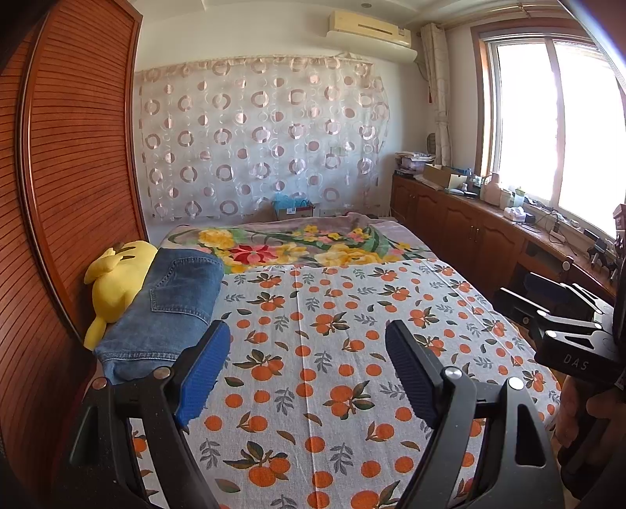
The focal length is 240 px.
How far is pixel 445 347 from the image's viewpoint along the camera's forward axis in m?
0.306

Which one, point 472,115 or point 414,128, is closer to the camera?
point 472,115

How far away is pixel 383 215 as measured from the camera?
7.656 ft

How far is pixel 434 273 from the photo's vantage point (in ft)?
1.606

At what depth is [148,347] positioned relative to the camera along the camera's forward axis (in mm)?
230

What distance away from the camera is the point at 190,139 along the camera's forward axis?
1649 millimetres

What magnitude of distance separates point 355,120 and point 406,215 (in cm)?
99.6

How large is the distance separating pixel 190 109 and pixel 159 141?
0.376m

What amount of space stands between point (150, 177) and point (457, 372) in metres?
2.314

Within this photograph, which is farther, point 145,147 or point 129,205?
point 145,147

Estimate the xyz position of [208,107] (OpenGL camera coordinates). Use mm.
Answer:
(-805, 1268, -1558)

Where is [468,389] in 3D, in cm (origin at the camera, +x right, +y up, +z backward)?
(5.7, -4.5, -6.2)

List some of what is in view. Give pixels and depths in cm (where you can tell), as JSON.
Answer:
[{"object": "yellow plush toy", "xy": [117, 282], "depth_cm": 54.2}, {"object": "slatted brown wooden wardrobe", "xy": [78, 176]}]

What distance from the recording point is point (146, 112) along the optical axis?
1.419 meters

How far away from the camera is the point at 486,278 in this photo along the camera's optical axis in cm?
125.4

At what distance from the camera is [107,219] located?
71.8cm

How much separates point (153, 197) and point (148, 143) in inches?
19.41

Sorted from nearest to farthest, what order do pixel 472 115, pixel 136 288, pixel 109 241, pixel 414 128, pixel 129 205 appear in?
pixel 136 288 → pixel 109 241 → pixel 129 205 → pixel 472 115 → pixel 414 128
